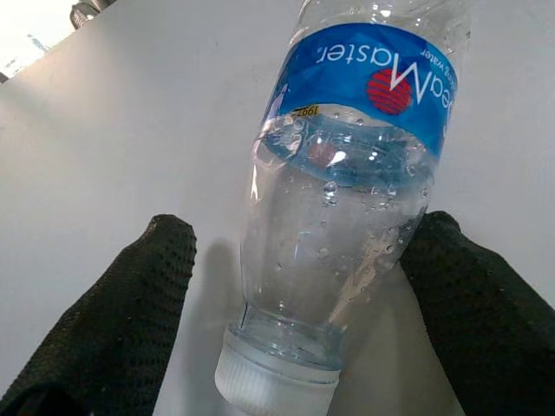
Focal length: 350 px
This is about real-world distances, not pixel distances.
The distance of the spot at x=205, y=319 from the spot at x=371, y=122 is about 8.1 centimetres.
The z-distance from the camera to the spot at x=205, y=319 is 11.6 centimetres.
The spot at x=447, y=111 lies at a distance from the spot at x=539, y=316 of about 5.3 centimetres.
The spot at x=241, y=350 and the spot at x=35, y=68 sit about 37.3 centimetres from each other.
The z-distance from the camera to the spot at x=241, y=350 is 7.8 centimetres.
